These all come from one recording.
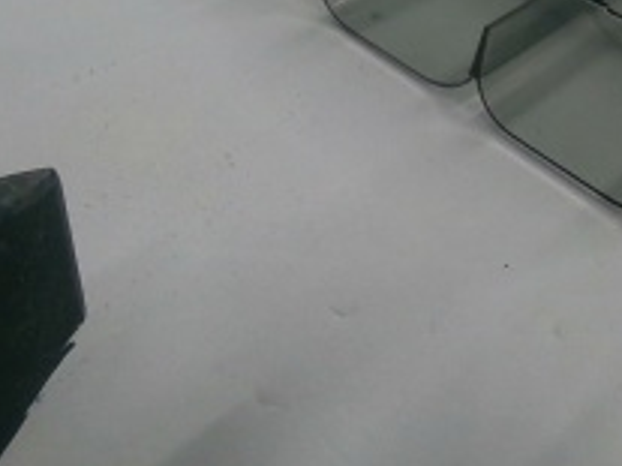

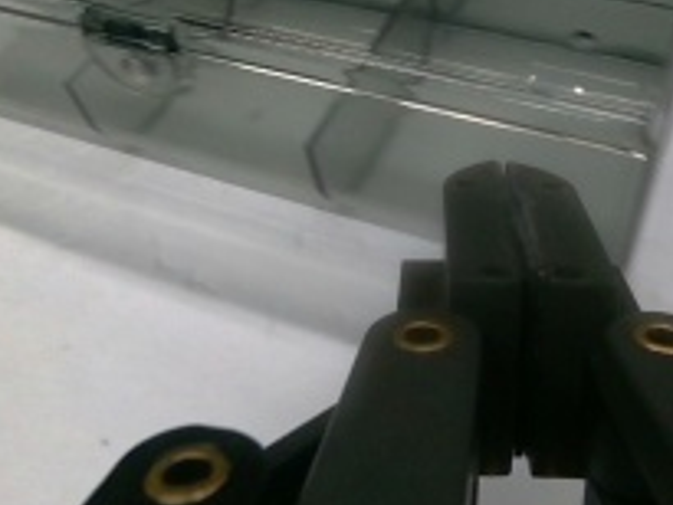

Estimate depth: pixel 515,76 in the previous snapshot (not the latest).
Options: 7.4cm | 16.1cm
16.1cm
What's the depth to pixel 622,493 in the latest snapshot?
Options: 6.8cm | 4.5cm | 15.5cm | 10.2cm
6.8cm
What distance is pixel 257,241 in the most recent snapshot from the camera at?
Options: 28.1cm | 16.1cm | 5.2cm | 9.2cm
16.1cm
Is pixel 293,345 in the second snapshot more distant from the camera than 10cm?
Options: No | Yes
Yes
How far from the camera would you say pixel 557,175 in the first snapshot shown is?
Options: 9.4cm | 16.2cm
16.2cm
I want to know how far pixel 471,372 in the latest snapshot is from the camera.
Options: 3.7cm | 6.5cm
6.5cm
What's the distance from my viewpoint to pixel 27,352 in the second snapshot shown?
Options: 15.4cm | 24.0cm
15.4cm
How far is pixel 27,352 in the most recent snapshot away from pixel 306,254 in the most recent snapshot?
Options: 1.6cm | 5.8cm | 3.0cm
5.8cm
